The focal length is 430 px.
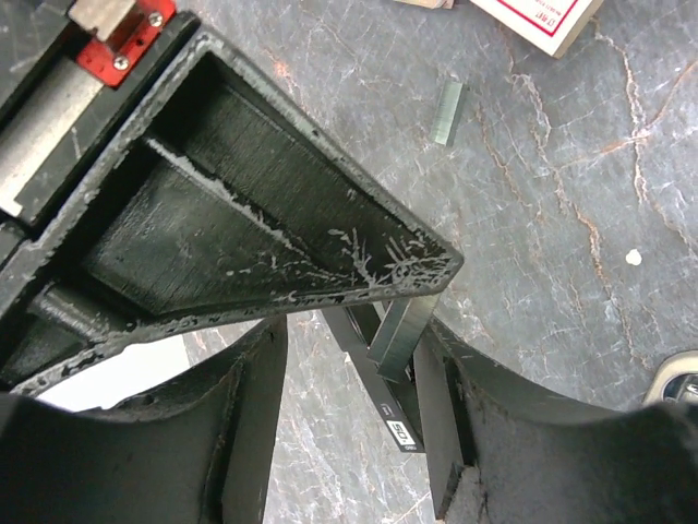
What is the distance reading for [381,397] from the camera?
0.916 ft

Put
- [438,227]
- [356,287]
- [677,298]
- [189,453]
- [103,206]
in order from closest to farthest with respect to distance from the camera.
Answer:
1. [189,453]
2. [103,206]
3. [356,287]
4. [677,298]
5. [438,227]

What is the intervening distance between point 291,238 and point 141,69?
45 mm

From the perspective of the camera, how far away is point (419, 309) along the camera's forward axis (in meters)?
0.12

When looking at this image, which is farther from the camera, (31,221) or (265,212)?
(265,212)

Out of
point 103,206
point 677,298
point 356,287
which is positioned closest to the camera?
point 103,206

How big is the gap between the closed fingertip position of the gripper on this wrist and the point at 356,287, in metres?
0.04

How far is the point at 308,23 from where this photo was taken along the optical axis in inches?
12.64

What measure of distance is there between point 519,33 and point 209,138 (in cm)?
18.4

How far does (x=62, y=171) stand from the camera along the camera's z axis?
7.7cm

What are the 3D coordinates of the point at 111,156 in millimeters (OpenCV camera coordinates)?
(-45, -19, 78)

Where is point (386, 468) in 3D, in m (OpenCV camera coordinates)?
(0.025, 0.170, 0.351)

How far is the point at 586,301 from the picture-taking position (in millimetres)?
221

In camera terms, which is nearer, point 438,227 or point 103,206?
point 103,206

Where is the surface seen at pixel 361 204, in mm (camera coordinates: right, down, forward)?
(1, -14, 104)

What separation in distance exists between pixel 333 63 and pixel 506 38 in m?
0.13

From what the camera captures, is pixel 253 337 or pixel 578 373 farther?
pixel 578 373

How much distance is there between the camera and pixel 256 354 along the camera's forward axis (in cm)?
10.1

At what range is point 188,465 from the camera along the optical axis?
0.198 ft

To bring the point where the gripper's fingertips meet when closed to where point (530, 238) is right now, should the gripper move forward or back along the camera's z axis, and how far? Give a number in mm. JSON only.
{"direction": "forward", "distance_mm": 86}

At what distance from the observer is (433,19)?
25.1cm

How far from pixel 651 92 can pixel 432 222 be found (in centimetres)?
13.1

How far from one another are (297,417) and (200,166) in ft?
1.25

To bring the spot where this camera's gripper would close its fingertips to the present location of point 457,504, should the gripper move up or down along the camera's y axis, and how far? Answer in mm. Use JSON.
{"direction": "down", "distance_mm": 29}

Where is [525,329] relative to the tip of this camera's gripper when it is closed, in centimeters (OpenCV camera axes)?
(10.0, 1.9, 9.8)

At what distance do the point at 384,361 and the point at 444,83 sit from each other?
0.19m

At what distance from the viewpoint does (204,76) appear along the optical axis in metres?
0.09
